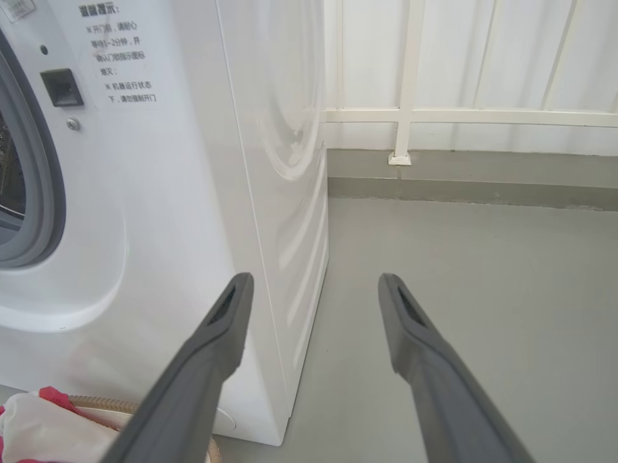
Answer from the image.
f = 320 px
Given the surface at [216, 321] and the washing machine at [184, 192], return the one closer to the camera. Tell me briefly.
It looks like the surface at [216, 321] is nearer.
From the camera's point of view, which is nearer: the surface at [338, 258] or the surface at [135, 209]? Tell me briefly.
The surface at [135, 209], by the look of it.
Out of the surface at [485, 79] and the surface at [232, 391], which one is the farther away? Tell me briefly.
Probably the surface at [485, 79].
what depth is the surface at [294, 197] at
Tell me briefly.
Maybe 14.8 inches.
Could you tell me how far apart the washing machine at [184, 192] and the surface at [485, 79] really are? Tell me briefly.
They're about 40.2 inches apart.
What's the straight distance from the surface at [411, 433] over to the surface at [135, 209]? Tell me briefly.
18.1 inches
Estimate the distance from the camera to the surface at [411, 433]. Tell me briefly.
The surface at [411, 433] sits about 17.3 inches away.
The surface at [338, 258] is how far from the surface at [294, 197]? Tell me briefly.
I'd say 16.6 inches.
